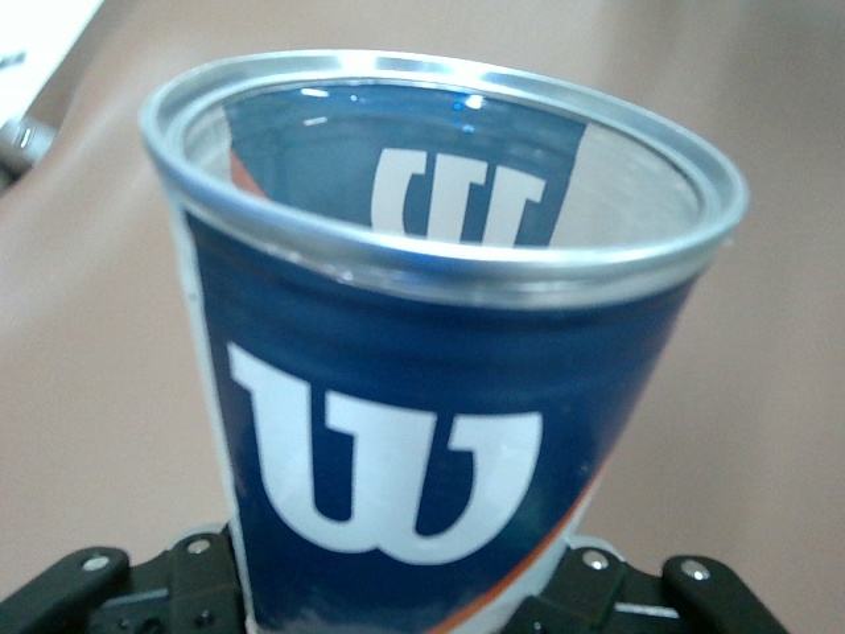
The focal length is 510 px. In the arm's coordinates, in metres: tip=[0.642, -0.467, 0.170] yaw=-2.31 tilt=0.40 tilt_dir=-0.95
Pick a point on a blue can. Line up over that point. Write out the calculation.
Blue can: pixel (436, 383)
Going straight down, the gripper lands at: (394, 516)
Error right in the image ≈ 0.004 m
Error up in the image ≈ 0.024 m
Image right, in the arm's axes = (cos(yaw), sin(yaw)) = (cos(-2.31), sin(-2.31)) = (-0.674, -0.739)
Image up, in the arm's axes = (-sin(yaw), cos(yaw)) = (0.739, -0.674)
Move = error right * image right + error up * image up = 0.004 * (-0.674, -0.739) + 0.024 * (0.739, -0.674) = (0.015, -0.019) m
New position = tip + move = (0.642, -0.467) + (0.015, -0.019) = (0.657, -0.486) m
Length of the move = sqrt(0.015^2 + (-0.019)^2) = 0.024 m
Lined up to begin with (within 0.02 m)? 0.024 >= 0.02, so no
